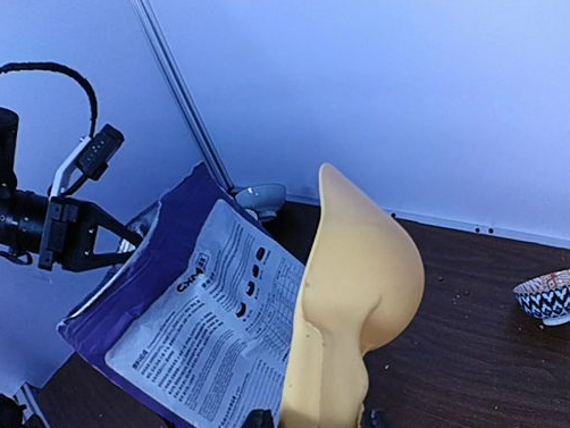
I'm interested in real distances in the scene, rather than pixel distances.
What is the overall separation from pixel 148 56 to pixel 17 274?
56.5 cm

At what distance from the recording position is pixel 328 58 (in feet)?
2.018

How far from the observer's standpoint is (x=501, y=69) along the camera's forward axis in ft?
1.475

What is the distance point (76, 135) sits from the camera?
728 mm

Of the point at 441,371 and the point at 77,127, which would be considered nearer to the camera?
the point at 441,371

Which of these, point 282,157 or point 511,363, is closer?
point 511,363

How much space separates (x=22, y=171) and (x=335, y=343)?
77.5cm

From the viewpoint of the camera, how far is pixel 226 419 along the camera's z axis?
0.322 m

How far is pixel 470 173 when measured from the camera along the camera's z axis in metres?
0.588

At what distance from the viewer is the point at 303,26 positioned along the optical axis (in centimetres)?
60.0

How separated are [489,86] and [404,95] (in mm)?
142

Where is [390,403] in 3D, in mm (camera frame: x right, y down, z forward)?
(131, 242, 438)

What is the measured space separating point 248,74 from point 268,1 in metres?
0.175

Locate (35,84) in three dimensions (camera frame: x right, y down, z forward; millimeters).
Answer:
(-503, -258, 635)

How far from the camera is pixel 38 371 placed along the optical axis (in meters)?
0.702

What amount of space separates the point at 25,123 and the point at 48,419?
1.901 ft

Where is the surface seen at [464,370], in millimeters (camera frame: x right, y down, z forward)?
(231, 204, 434)

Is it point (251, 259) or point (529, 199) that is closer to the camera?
point (251, 259)

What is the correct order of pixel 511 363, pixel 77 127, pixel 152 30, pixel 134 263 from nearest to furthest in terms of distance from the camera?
pixel 134 263
pixel 511 363
pixel 77 127
pixel 152 30

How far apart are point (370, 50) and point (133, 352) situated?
526mm

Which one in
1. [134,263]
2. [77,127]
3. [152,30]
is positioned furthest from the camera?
[152,30]

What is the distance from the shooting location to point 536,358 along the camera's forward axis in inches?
15.79

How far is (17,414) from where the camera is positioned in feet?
1.561
